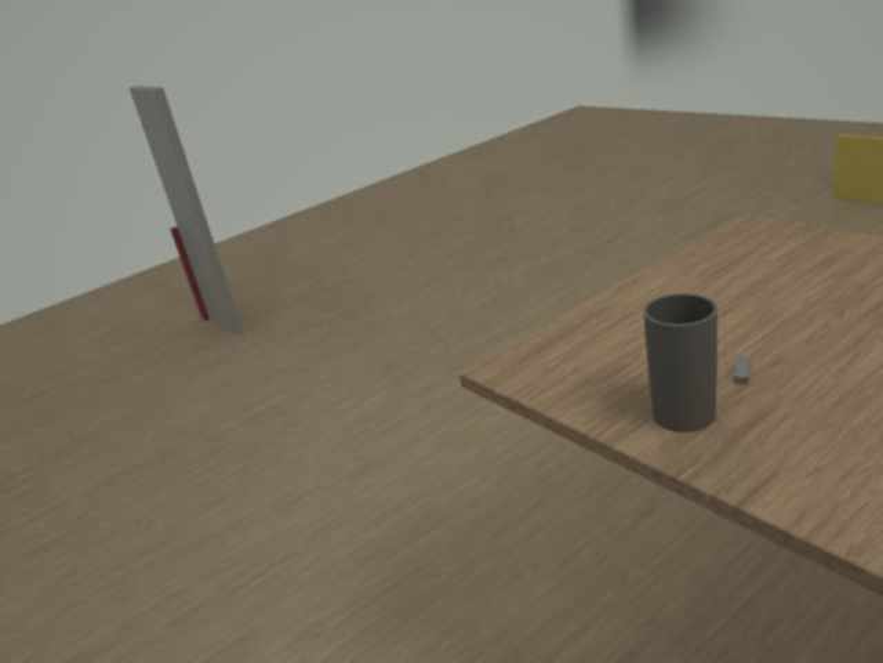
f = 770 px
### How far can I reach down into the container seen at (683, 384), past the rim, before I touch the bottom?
175mm

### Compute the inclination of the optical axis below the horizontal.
27 degrees

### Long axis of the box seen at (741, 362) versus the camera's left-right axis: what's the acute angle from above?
66 degrees

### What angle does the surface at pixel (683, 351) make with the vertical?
1 degree

